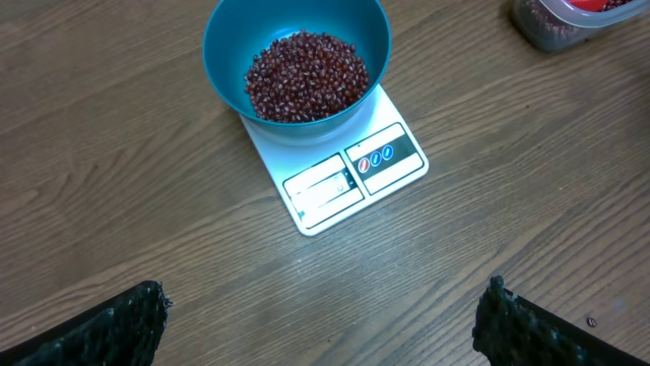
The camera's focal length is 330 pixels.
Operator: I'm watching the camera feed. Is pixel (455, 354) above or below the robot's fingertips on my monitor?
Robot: below
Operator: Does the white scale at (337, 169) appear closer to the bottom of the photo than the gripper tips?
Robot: no
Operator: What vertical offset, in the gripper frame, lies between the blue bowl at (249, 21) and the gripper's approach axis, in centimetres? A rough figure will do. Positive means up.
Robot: +7
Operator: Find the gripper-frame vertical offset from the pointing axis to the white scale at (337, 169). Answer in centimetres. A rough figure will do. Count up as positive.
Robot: -7
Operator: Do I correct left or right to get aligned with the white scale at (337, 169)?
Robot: right
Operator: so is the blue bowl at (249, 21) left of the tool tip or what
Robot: yes
